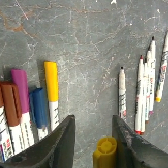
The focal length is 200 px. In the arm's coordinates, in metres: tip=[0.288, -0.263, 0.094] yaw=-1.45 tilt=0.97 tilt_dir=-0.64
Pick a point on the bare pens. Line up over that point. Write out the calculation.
Bare pens: pixel (140, 93)
Where the gripper would land: (41, 100)
Gap right in the picture ≈ 0.177 m
Gap up in the picture ≈ -0.026 m, ignoring height (the point only appears above the landing spot because of the viewpoint)
Picture right, in the arm's axes = (cos(yaw), sin(yaw)) = (cos(-1.45), sin(-1.45)) = (0.121, -0.993)
Picture up, in the arm's axes = (-sin(yaw), cos(yaw)) = (0.993, 0.121)
Move = gap right × picture right + gap up × picture up = 0.177 × (0.121, -0.993) + (-0.026) × (0.993, 0.121) = (-0.004, -0.179) m
New position = tip + move = (0.288, -0.263) + (-0.004, -0.179) = (0.284, -0.442) m
Length of the move = √((-0.004)² + (-0.179)²) = 0.179 m
Lined up to begin with (within 0.02 m)? 0.179 ≥ 0.02, so no
